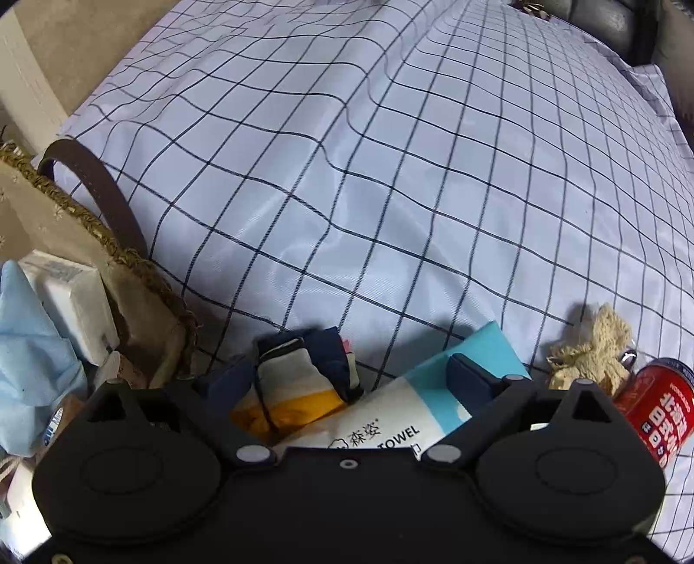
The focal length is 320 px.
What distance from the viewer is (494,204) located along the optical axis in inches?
8.54

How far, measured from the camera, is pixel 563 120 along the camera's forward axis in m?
0.251

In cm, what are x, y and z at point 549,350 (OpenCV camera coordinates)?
(13.9, 4.7, 19.3)

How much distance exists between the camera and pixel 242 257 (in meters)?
0.186

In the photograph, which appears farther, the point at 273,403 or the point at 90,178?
the point at 273,403

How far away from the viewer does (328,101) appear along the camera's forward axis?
19.8 cm

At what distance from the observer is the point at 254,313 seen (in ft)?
0.627

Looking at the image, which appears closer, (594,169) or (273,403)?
(273,403)

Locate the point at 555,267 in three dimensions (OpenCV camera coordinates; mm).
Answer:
(152, -11, 206)

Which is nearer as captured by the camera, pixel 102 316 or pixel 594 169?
pixel 102 316

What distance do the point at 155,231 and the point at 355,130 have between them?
0.156 meters

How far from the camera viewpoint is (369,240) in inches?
8.27

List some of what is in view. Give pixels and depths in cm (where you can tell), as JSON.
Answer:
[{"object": "pale blue cloth", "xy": [31, 339]}, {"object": "white packet", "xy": [78, 308], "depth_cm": 11.4}, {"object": "face towel pack", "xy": [417, 404], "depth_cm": 13.8}, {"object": "checked bedcover", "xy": [391, 174], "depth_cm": 21.9}, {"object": "woven basket", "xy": [109, 243], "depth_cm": 11.0}]

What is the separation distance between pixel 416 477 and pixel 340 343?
4.45 inches

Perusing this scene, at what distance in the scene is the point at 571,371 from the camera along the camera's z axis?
16.6cm

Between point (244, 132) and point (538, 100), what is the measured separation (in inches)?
11.41

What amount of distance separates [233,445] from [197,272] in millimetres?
140

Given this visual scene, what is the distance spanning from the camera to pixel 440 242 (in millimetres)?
210
